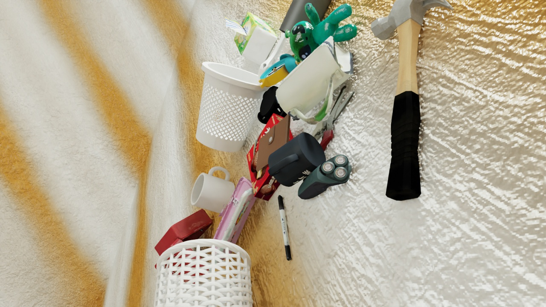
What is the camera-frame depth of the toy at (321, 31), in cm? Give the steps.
Opposite edges: (285, 37), (351, 6)
Physical size parallel to the image plane ≈ 15.2 cm
Size in the image = √((351 - 285)² + (37 - 6)²) = 73 px
Focal length ≈ 390 px
Distance = focal length · physical size / size in the image = 390 · 15.2 / 73 = 81.2 cm
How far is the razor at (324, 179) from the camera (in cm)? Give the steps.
Opposite edges: (298, 190), (351, 166)
Physical size parallel to the image plane ≈ 10.0 cm
Size in the image = √((351 - 298)² + (190 - 166)²) = 58 px
Distance = focal length · physical size / size in the image = 390 · 10.0 / 58 = 67.2 cm
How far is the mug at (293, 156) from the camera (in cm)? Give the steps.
Opposite edges: (270, 175), (317, 141)
Physical size parallel to the image plane ≈ 10.2 cm
Size in the image = √((317 - 270)² + (175 - 141)²) = 58 px
Distance = focal length · physical size / size in the image = 390 · 10.2 / 58 = 68.6 cm
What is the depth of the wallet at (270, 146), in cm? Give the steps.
Opposite edges: (290, 120), (255, 161)
Physical size parallel to the image plane ≈ 11.5 cm
Size in the image = √((290 - 255)² + (161 - 120)²) = 54 px
Distance = focal length · physical size / size in the image = 390 · 11.5 / 54 = 83.1 cm
